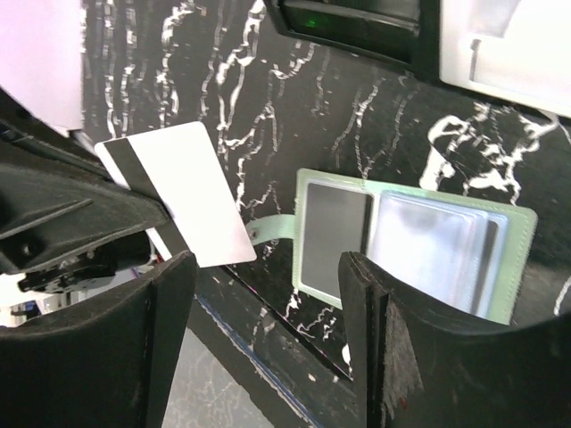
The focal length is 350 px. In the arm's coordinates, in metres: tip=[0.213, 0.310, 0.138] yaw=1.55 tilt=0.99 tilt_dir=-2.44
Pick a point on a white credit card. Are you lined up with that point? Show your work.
White credit card: pixel (169, 165)
Going straight down, the gripper lands at: (391, 219)
Gap right in the picture ~ -0.045 m
Gap up in the picture ~ 0.037 m
Picture right, in the arm's axes = (cos(yaw), sin(yaw)) = (cos(1.55), sin(1.55)) = (0.021, 1.000)
Picture up, in the arm's axes = (-sin(yaw), cos(yaw)) = (-1.000, 0.021)
Move = gap right * picture right + gap up * picture up = -0.045 * (0.021, 1.000) + 0.037 * (-1.000, 0.021) = (-0.038, -0.044) m
New position = tip + move = (0.213, 0.310) + (-0.038, -0.044) = (0.175, 0.266) m
Length of the move = sqrt((-0.038)**2 + (-0.044)**2) = 0.058 m
Lined up (within 0.02 m)? 0.058 >= 0.02, so no
